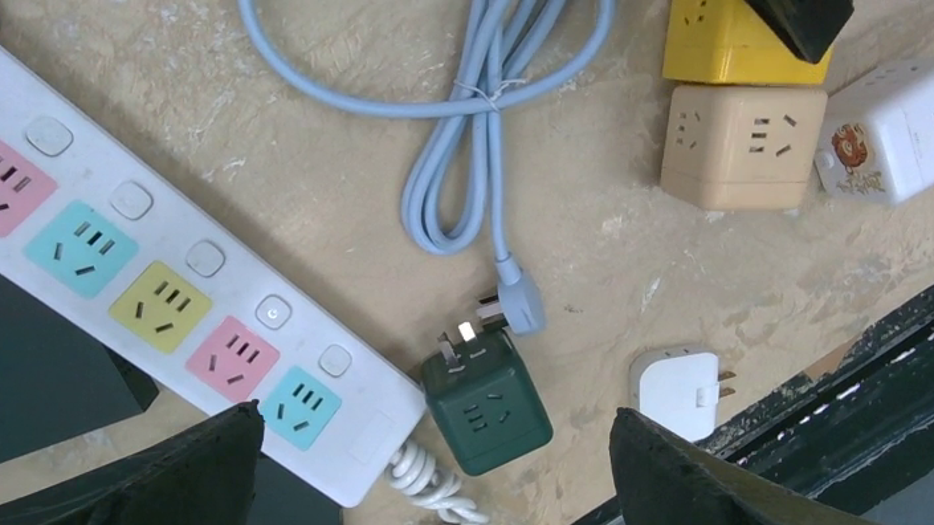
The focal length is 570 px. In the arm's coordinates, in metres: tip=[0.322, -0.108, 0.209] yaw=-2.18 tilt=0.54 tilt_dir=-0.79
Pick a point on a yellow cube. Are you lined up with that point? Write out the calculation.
Yellow cube: pixel (725, 49)
Going straight down, the gripper lands at: (414, 263)
Offset right in the image ≈ 0.139 m
Offset up in the image ≈ 0.109 m
Image right, in the arm's axes = (cos(yaw), sin(yaw)) = (cos(-2.18), sin(-2.18)) = (-0.572, -0.820)
Image up, in the arm's axes = (-sin(yaw), cos(yaw)) = (0.820, -0.572)
Move = offset right × image right + offset up × image up = 0.139 × (-0.572, -0.820) + 0.109 × (0.820, -0.572) = (0.010, -0.176) m
Goal = tip + move = (0.322, -0.108) + (0.010, -0.176) = (0.332, -0.284) m
Distance to move = √(0.010² + (-0.176)²) = 0.176 m
Lined up (within 0.02 m)? 0.176 ≥ 0.02, so no
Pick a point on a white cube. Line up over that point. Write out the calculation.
White cube: pixel (905, 129)
Going straight down, the gripper lands at: (414, 263)
Offset right in the image ≈ 0.246 m
Offset up in the image ≈ 0.077 m
Image right, in the arm's axes = (cos(yaw), sin(yaw)) = (cos(-2.18), sin(-2.18)) = (-0.572, -0.820)
Image up, in the arm's axes = (-sin(yaw), cos(yaw)) = (0.820, -0.572)
Move = offset right × image right + offset up × image up = 0.246 × (-0.572, -0.820) + 0.077 × (0.820, -0.572) = (-0.078, -0.246) m
Goal = tip + move = (0.322, -0.108) + (-0.078, -0.246) = (0.244, -0.354) m
Distance to move = √((-0.078)² + (-0.246)²) = 0.258 m
Lined up before moving (within 0.02 m)? 0.258 ≥ 0.02, so no
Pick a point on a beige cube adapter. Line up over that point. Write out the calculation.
Beige cube adapter: pixel (741, 135)
Going straight down, the gripper lands at: (414, 263)
Offset right in the image ≈ 0.152 m
Offset up in the image ≈ 0.073 m
Image right, in the arm's axes = (cos(yaw), sin(yaw)) = (cos(-2.18), sin(-2.18)) = (-0.572, -0.820)
Image up, in the arm's axes = (-sin(yaw), cos(yaw)) = (0.820, -0.572)
Move = offset right × image right + offset up × image up = 0.152 × (-0.572, -0.820) + 0.073 × (0.820, -0.572) = (-0.027, -0.166) m
Goal = tip + move = (0.322, -0.108) + (-0.027, -0.166) = (0.295, -0.274) m
Distance to move = √((-0.027)² + (-0.166)²) = 0.168 m
Lined up before moving (within 0.02 m)? 0.168 ≥ 0.02, so no
